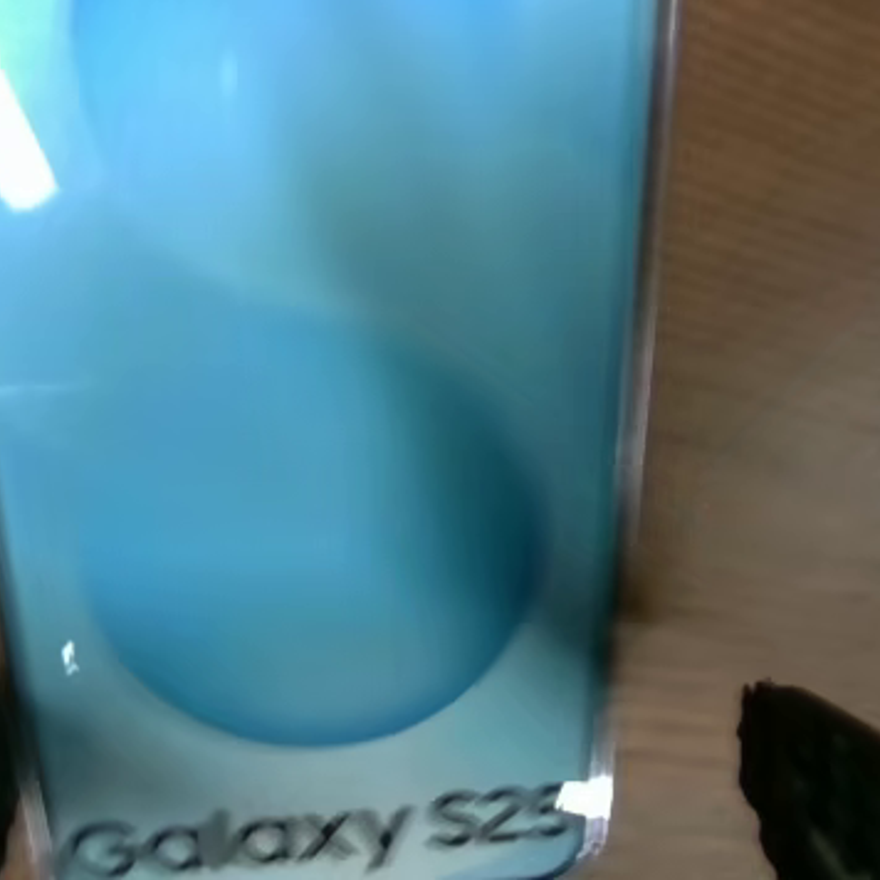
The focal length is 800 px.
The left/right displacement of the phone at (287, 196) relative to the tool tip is 9 mm to the left.
